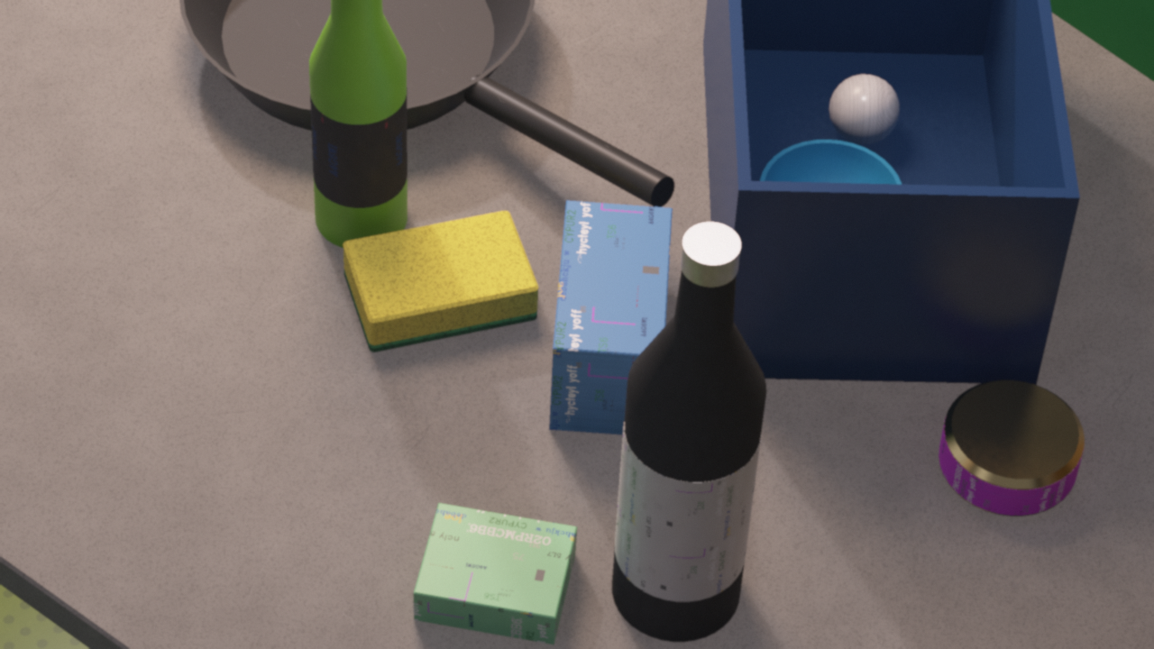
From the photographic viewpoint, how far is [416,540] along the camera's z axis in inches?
72.46

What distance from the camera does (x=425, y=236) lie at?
1.960 metres

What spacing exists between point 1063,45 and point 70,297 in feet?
2.311

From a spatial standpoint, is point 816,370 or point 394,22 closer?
point 816,370

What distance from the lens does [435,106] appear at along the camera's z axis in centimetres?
203.5

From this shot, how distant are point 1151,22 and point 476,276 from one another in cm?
50.7

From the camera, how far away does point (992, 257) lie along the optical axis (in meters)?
1.849

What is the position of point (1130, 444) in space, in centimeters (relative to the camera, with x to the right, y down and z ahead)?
(34.1, 7.4, 190.9)

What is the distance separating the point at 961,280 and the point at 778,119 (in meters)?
0.261

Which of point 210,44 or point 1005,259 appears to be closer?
point 1005,259

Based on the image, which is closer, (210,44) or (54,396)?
(54,396)

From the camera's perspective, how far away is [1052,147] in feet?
6.101

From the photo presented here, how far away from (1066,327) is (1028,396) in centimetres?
10.1

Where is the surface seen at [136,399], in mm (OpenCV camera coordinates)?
(-271, 46, 1903)

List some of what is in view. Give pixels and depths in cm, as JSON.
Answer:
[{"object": "bottle", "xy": [690, 455], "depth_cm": 166.9}, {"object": "box", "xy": [495, 573], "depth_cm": 179.2}]

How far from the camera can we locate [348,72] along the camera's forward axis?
1.880 m

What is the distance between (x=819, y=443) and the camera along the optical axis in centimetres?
190.1

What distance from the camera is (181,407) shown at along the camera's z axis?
1900mm
